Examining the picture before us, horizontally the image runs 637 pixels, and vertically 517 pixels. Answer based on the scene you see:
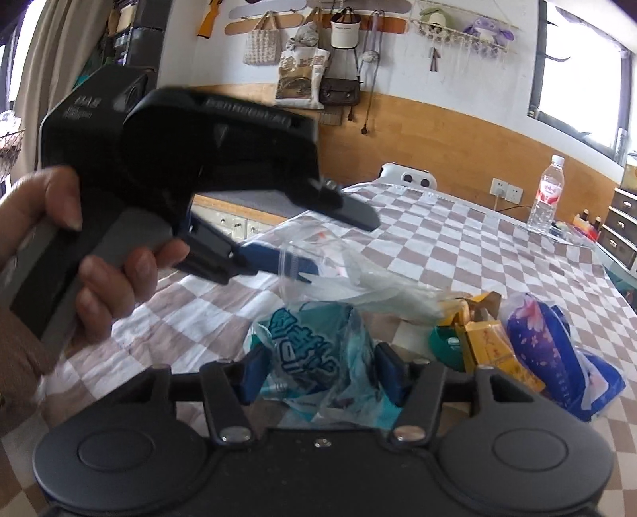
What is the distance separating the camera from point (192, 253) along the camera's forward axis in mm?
164

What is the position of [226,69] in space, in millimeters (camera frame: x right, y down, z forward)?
(-633, -1331, 1487)

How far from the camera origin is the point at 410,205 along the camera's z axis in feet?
1.891

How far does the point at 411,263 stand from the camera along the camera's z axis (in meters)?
0.344

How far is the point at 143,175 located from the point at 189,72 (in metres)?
2.190

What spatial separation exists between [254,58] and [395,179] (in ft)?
3.894

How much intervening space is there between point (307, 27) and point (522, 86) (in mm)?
1136

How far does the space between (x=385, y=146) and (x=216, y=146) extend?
1.438 meters

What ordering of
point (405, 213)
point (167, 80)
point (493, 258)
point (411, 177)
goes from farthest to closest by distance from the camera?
point (167, 80) > point (411, 177) > point (405, 213) > point (493, 258)

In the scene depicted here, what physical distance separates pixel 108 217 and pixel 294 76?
5.070 ft

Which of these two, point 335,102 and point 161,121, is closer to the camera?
point 161,121

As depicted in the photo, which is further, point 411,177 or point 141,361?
point 411,177

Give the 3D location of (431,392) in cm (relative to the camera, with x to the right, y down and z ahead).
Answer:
(2.9, 3.2, 7.3)

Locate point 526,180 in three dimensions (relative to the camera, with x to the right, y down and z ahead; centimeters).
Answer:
(98.9, -47.0, 115.6)

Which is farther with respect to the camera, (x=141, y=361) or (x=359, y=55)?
(x=359, y=55)

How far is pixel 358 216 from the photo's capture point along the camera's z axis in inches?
6.09

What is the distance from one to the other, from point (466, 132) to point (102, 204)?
149.3 centimetres

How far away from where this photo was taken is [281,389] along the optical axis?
123 mm

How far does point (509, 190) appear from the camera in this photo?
1211 millimetres

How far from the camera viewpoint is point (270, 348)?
12.3 centimetres

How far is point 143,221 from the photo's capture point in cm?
12.4

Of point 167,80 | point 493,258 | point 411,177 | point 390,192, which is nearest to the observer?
point 493,258

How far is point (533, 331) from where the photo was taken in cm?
17.0
